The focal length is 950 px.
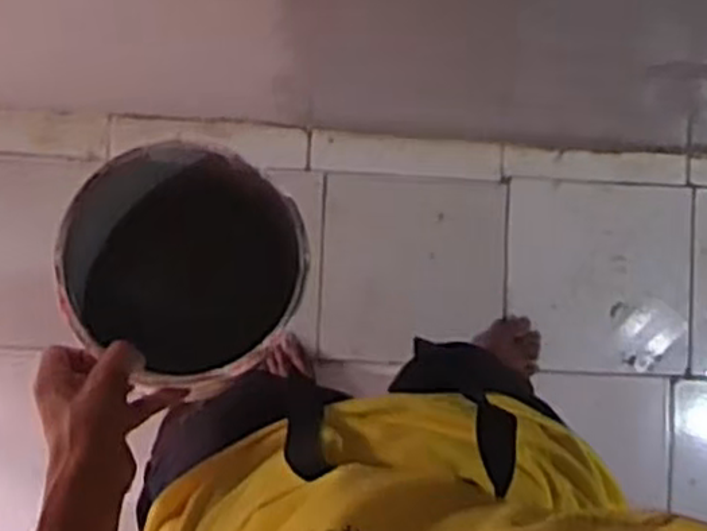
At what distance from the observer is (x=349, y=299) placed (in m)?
1.566

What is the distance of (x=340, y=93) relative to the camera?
5.070ft

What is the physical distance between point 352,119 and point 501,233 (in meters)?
0.313

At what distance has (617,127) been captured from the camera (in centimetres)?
159.7

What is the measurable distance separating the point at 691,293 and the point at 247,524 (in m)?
1.225

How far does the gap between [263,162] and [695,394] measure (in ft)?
2.699

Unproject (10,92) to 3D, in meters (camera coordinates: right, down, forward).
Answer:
(-0.544, -0.274, 1.498)

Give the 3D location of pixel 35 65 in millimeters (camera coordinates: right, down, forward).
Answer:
(-496, -312, 1477)

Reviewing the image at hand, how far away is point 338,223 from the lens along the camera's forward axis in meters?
1.568

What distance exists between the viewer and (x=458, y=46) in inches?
59.66

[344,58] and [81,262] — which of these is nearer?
[81,262]

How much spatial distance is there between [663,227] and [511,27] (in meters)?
0.431

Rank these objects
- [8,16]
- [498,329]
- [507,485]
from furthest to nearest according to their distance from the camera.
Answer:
[498,329], [8,16], [507,485]

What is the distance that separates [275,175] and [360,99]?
187mm

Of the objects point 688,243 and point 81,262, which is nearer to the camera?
point 81,262

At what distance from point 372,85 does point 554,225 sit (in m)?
0.382

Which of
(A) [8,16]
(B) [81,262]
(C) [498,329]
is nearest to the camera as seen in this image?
(B) [81,262]

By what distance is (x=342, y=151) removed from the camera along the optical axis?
1.567 metres

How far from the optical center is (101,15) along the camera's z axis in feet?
4.684

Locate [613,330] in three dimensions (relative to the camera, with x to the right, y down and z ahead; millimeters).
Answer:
(435, 109, 1591)

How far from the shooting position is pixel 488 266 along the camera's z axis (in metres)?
1.583

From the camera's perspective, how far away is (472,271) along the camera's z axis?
1.580 m
